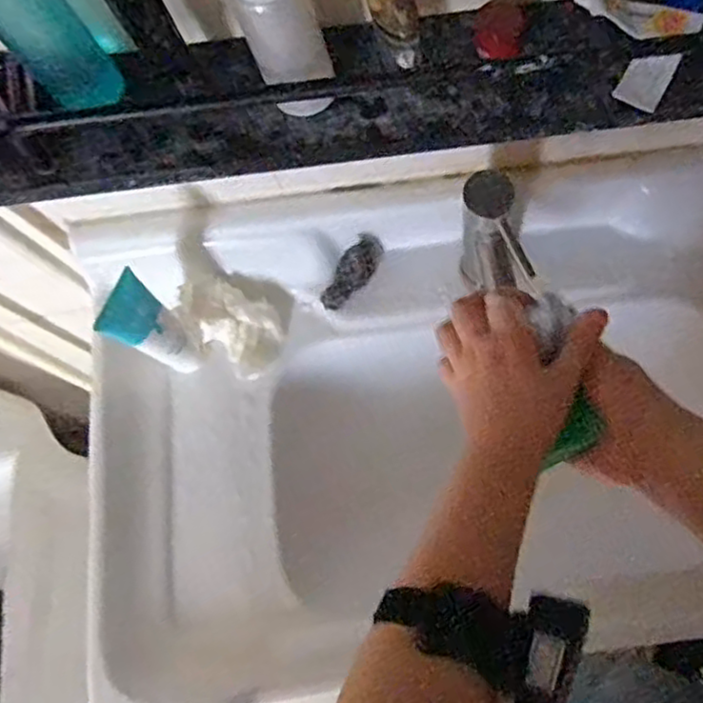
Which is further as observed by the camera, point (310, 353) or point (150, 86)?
point (310, 353)

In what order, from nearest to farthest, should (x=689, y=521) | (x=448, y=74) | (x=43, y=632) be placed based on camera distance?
1. (x=689, y=521)
2. (x=448, y=74)
3. (x=43, y=632)

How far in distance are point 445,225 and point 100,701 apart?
55.7cm

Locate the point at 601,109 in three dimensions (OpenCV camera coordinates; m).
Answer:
(0.173, -0.166, 0.456)

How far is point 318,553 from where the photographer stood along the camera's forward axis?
2.384ft

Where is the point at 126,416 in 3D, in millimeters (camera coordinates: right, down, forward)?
(-220, 68, 769)

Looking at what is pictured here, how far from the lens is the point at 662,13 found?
0.441 meters

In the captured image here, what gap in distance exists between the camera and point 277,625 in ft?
2.323

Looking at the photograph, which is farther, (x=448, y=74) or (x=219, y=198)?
(x=219, y=198)

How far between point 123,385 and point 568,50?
0.546 metres

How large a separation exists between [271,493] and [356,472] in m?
0.090

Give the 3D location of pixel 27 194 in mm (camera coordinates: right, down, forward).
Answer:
(-207, -103, 514)

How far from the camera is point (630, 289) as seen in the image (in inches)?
28.97

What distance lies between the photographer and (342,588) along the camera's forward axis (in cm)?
71.9

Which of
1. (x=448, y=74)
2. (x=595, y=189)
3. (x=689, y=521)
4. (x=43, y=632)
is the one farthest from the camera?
(x=43, y=632)

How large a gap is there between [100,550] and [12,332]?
34.6 centimetres

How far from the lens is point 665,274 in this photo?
0.721m

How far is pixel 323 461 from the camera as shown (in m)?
0.751

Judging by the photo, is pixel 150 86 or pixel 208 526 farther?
pixel 208 526

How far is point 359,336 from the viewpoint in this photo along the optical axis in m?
0.764

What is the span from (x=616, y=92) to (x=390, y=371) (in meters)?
0.395

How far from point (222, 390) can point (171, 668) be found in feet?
0.901

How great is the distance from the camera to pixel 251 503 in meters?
0.732
